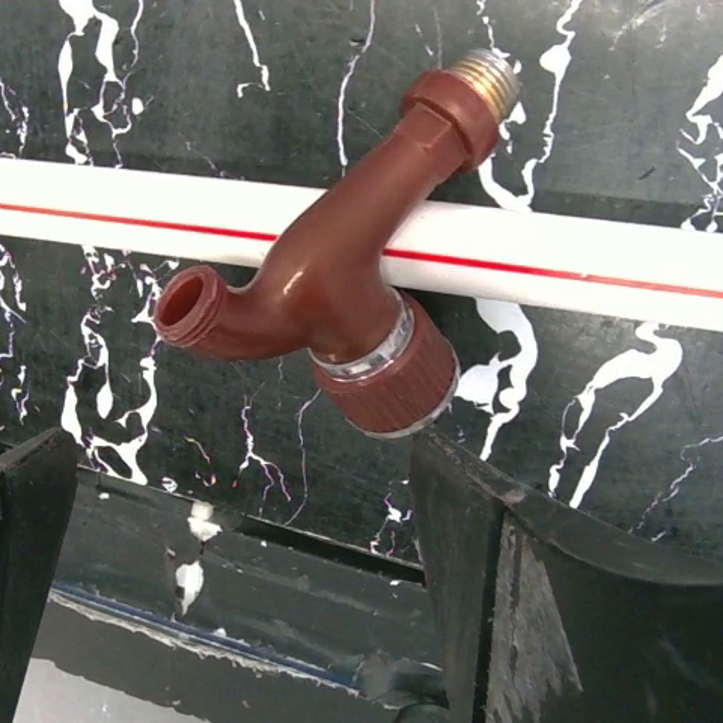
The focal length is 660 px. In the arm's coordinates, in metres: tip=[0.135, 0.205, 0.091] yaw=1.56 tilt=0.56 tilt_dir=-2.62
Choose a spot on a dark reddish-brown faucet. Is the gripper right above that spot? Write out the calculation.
Dark reddish-brown faucet: at (318, 305)
Spot straight below the gripper: (318, 332)
Offset right in the picture ≈ 0.011 m
Offset up in the picture ≈ 0.026 m
Picture right, in the arm's axes = (cos(yaw), sin(yaw)) = (cos(1.56), sin(1.56)) = (0.011, 1.000)
Picture up, in the arm's axes = (-sin(yaw), cos(yaw)) = (-1.000, 0.011)
Move = offset right * picture right + offset up * picture up = 0.011 * (0.011, 1.000) + 0.026 * (-1.000, 0.011) = (-0.026, 0.011) m
Target = tip + move = (0.135, 0.205) + (-0.026, 0.011) = (0.109, 0.216) m
Distance to move = sqrt((-0.026)^2 + 0.011^2) = 0.028 m
Lined up (within 0.02 m)? 0.028 >= 0.02, so no
